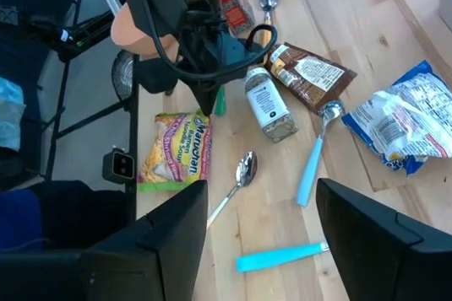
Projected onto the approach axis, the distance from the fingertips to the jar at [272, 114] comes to 26.5 cm.
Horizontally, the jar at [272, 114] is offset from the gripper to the right.
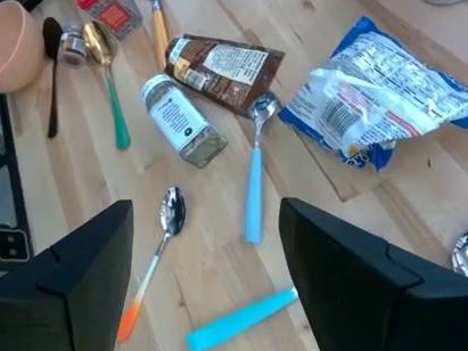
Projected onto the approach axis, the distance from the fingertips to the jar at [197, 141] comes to 25.0 cm.
